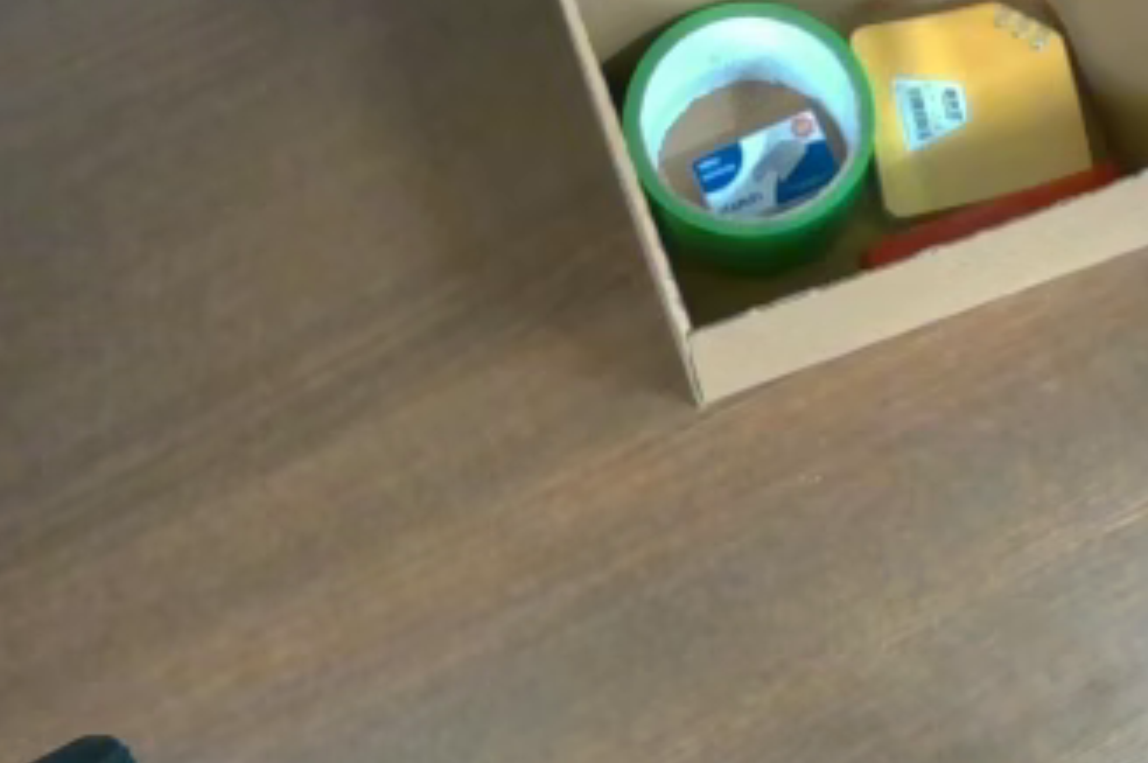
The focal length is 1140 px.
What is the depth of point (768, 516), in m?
0.423
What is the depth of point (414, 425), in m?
0.437
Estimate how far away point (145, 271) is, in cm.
45.6
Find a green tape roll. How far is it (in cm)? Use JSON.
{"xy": [733, 43], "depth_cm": 42.5}
